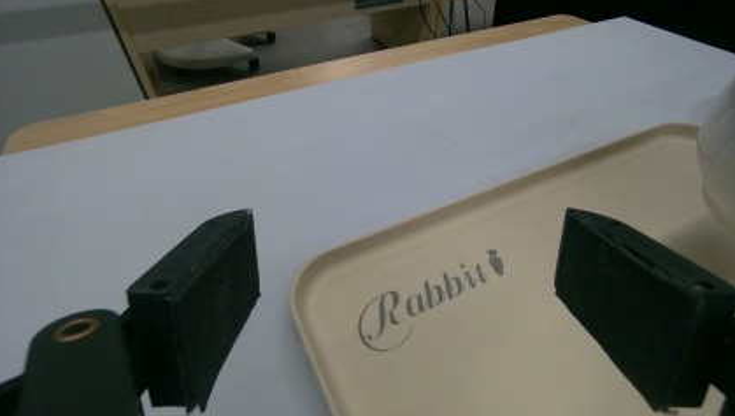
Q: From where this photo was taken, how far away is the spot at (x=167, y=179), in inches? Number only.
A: 11.9
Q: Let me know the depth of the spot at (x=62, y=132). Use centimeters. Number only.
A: 39.0
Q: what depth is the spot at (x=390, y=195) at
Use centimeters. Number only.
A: 28.6
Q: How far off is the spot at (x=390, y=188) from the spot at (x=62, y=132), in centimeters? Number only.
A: 35.3
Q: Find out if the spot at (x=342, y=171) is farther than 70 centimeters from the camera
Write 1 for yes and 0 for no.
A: 0
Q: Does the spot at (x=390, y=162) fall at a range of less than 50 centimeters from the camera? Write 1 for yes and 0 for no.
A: 1
